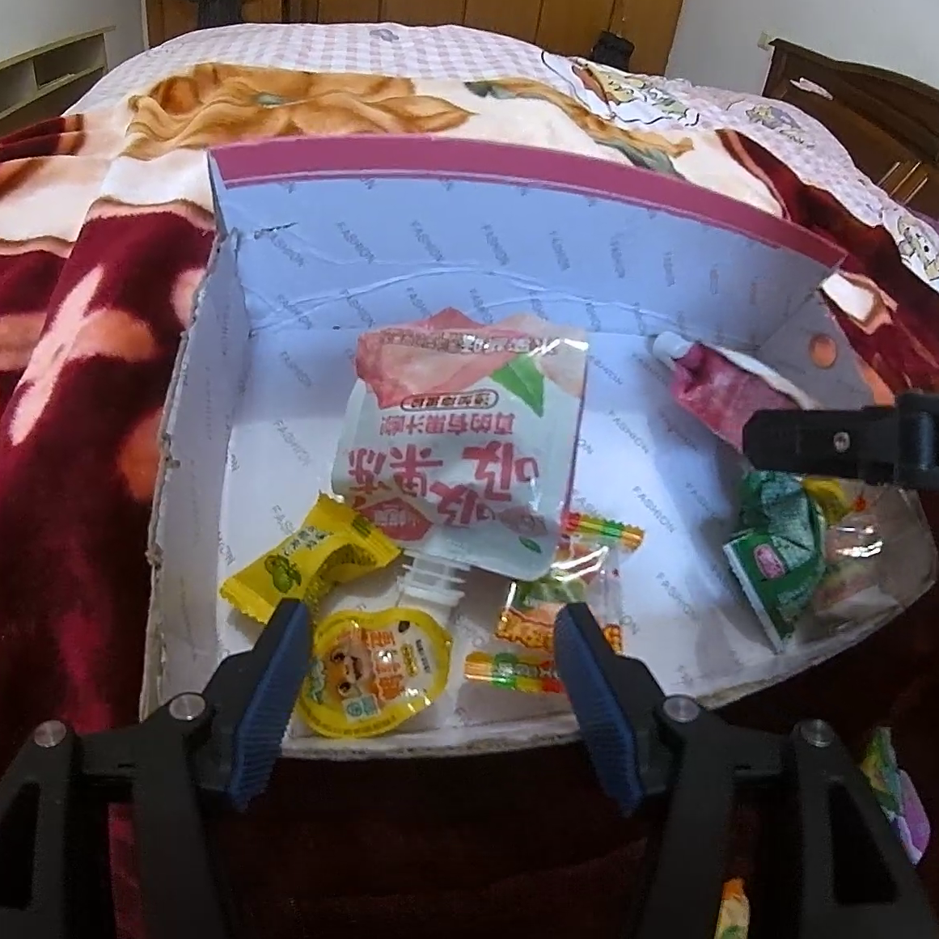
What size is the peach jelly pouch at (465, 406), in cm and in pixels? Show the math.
Physical size ~ 7.0 cm
Edges: (436, 555), (483, 322)
Size in the image = sqrt((483 - 436)**2 + (555 - 322)**2) = 238 px
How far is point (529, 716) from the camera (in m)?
0.136
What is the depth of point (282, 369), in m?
0.191
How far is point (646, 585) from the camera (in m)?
0.161
